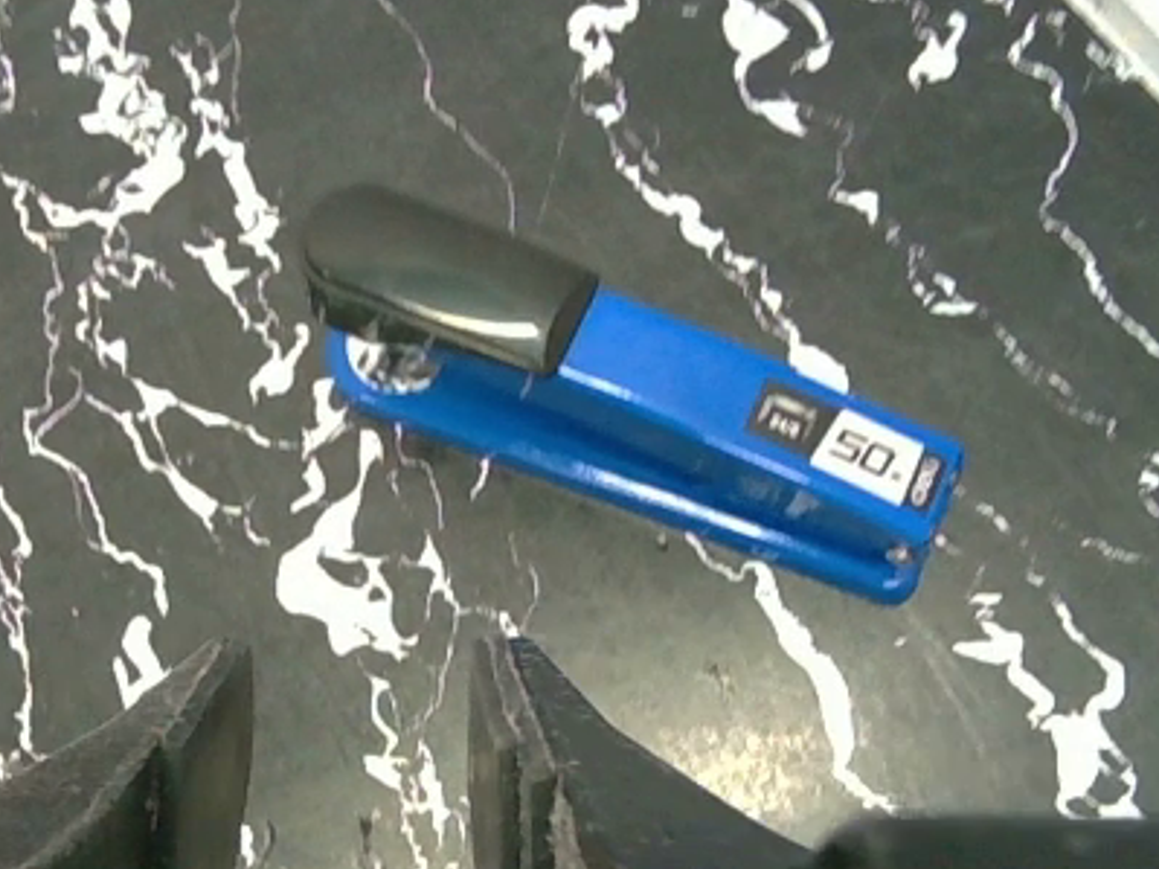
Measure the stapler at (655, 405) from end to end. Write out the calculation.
Physical size ~ 13.9 cm
Edge pixels: (306, 274), (945, 514)
Apparent size = sqrt((945 - 306)**2 + (514 - 274)**2) = 683 px
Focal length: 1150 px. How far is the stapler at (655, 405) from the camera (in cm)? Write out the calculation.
Distance from the camera = focal length * physical size / apparent size = 1150 * 13.9 / 683 = 23.4 cm
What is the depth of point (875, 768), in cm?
24.1
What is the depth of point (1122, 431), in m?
0.254
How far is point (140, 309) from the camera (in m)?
0.317
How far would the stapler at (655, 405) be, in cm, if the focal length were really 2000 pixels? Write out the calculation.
Distance from the camera = focal length * physical size / apparent size = 2000 * 13.9 / 683 = 40.7 cm
